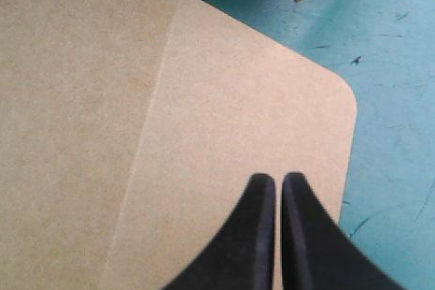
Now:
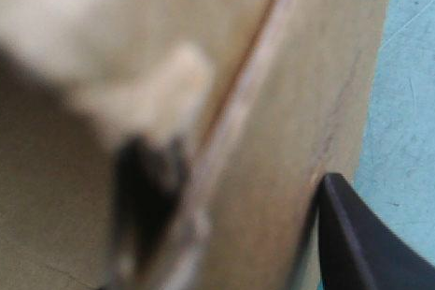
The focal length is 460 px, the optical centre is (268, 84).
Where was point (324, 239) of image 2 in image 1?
on the gripper
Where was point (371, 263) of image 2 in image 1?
on the gripper
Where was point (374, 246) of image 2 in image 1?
on the gripper
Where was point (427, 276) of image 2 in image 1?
on the gripper
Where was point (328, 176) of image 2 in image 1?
on the gripper
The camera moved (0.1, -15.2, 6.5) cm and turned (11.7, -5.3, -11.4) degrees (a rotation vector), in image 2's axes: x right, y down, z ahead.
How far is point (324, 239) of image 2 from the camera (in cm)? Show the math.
Same point in image 1: it moves with the camera, so can't triangulate
Estimated depth ~ 10.6 cm
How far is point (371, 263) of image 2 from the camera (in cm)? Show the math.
Same point in image 1: it moves with the camera, so can't triangulate
Estimated depth ~ 7.8 cm
